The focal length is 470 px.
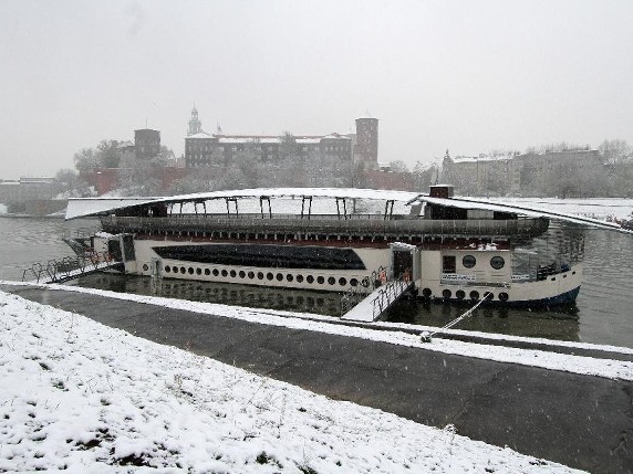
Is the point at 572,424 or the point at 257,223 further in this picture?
the point at 257,223

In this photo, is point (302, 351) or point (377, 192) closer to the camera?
point (302, 351)

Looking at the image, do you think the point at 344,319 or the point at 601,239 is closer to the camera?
the point at 344,319

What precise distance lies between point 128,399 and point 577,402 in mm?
10257

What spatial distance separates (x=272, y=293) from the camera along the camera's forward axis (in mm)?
34391

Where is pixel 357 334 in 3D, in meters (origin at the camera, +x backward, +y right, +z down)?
(-17.08, 1.51, 3.54)

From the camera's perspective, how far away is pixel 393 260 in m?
31.2

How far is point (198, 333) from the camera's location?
17.2 meters

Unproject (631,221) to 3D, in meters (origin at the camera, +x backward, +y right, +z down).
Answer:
(-73.67, 49.14, -2.40)

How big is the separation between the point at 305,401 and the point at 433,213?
78.2 feet

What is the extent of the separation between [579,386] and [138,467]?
11.1m

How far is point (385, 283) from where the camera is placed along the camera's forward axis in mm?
30677

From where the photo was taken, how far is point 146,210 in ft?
143

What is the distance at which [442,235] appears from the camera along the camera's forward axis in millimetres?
30430

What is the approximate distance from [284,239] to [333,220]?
13.6 ft

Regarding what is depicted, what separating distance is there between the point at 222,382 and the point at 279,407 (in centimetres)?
176

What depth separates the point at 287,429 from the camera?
8.66 metres

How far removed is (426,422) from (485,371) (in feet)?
12.2

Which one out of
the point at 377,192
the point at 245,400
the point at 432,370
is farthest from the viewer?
the point at 377,192

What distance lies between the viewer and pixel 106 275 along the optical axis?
41848 mm

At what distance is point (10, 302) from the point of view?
47.4 feet

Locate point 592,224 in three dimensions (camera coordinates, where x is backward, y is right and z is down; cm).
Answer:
(-2698, 1579, -69)

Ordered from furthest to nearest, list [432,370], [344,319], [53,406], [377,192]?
[377,192]
[344,319]
[432,370]
[53,406]
